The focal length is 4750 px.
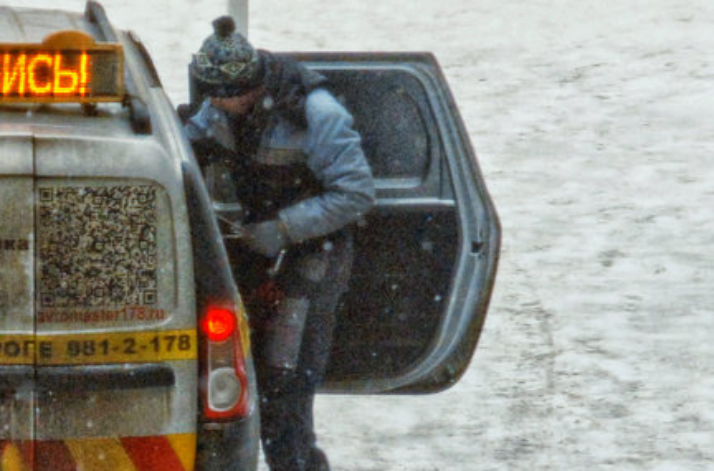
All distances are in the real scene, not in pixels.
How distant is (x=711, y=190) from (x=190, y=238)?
1019 cm

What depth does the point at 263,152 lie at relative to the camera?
14.3 meters

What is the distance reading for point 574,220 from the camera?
21.7 m

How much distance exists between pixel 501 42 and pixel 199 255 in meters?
16.2

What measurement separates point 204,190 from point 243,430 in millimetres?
691

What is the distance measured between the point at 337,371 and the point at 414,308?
13.4 inches

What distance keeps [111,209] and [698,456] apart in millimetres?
4374

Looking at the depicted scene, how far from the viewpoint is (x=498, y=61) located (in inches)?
1088

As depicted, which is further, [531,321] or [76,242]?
[531,321]

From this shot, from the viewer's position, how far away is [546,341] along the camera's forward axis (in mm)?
18773

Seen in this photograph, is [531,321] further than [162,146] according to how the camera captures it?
Yes

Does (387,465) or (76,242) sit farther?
(387,465)

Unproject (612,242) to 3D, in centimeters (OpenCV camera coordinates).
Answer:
(113, 3, 2110)

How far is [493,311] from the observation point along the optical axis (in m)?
19.5

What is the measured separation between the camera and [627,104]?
25.6 m

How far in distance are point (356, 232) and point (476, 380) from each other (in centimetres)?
212

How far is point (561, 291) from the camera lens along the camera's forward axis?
65.3ft

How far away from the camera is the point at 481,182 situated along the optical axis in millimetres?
15865

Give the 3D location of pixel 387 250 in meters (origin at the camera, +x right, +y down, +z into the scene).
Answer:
(0.10, 0.05, 16.12)

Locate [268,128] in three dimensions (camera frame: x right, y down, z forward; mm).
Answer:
(-266, -323, 14301)

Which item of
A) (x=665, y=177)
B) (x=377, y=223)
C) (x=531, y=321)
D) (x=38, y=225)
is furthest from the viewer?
(x=665, y=177)

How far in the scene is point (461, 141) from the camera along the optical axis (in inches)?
625

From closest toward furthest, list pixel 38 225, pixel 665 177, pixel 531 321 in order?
pixel 38 225, pixel 531 321, pixel 665 177
